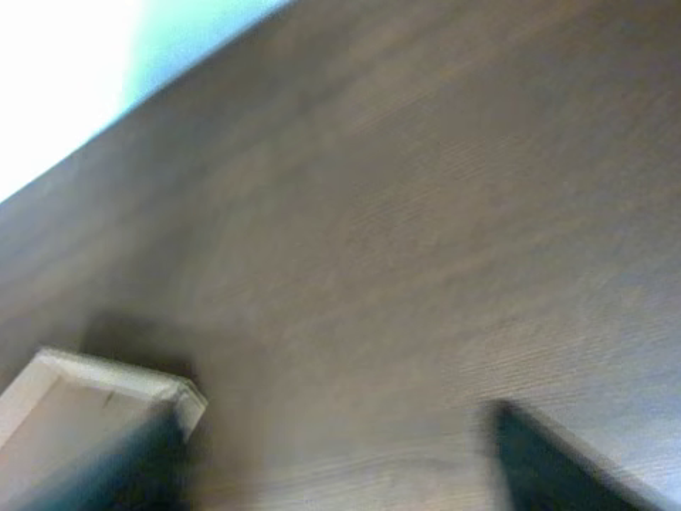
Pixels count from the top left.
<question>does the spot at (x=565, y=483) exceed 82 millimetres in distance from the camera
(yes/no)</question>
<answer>No.</answer>
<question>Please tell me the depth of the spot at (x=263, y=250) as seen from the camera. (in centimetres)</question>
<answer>41.8 centimetres.</answer>
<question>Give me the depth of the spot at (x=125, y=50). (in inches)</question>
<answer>16.9 inches.</answer>
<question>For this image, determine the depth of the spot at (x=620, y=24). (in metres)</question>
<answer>0.313 metres.</answer>
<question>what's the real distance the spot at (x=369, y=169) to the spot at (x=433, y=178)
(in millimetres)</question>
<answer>55 millimetres.</answer>
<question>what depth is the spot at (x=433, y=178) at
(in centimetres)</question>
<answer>35.9 centimetres.</answer>
